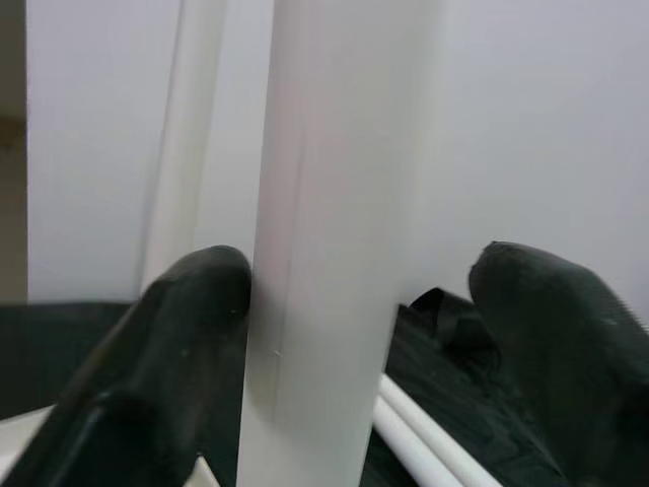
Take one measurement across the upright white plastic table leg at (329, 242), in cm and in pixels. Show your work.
Real size ≈ 3.2 cm
Endpoints: (256, 236), (398, 248)
Size in pixels = √((398 - 256)² + (248 - 236)²) = 143 px
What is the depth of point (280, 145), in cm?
8.3
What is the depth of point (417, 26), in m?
0.076
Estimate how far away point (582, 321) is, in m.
0.065
